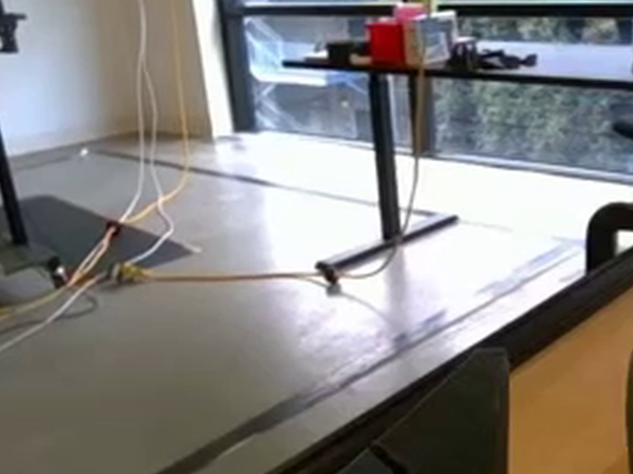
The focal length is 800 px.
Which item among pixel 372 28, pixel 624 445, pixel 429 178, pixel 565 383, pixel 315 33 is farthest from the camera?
pixel 315 33

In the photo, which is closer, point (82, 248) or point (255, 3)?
point (82, 248)

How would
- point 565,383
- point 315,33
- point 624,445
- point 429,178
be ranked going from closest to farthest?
point 624,445 < point 565,383 < point 429,178 < point 315,33

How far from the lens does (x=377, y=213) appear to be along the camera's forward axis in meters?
3.800

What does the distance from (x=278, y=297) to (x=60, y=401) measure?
0.824m

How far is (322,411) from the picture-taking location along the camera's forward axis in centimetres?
219.6

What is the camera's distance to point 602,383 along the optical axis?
459 mm

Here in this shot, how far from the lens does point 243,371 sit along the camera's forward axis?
8.184ft

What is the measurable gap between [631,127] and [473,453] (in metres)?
3.511

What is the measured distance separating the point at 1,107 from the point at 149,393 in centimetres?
308.5

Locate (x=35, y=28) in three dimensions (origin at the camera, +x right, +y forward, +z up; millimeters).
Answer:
(-1543, 5008, 1185)

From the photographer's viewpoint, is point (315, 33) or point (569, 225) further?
point (315, 33)

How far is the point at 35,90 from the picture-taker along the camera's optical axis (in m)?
5.091

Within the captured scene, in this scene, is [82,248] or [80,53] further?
[80,53]

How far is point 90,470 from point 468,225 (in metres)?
1.956

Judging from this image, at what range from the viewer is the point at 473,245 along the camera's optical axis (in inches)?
128.51

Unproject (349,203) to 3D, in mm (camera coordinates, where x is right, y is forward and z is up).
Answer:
(177, 3982, 162)

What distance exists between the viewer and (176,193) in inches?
176.71

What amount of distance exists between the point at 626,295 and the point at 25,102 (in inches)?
194.25

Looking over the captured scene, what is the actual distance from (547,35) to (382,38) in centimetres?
140.3

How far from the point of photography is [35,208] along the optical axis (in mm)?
4340

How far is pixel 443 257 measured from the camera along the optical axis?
318.3cm

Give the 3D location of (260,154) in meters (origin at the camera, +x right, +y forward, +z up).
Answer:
(-0.314, 5.154, 0.510)
